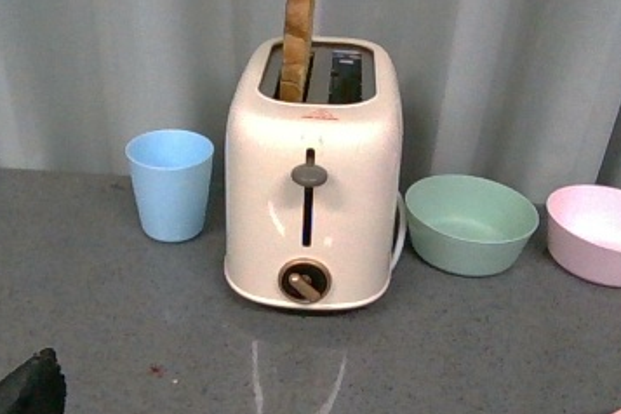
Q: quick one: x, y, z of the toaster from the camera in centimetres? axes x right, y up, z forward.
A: 2.0, 4.6, 47.7
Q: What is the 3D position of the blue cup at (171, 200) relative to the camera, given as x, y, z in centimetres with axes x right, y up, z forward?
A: -10.1, 2.6, 62.3
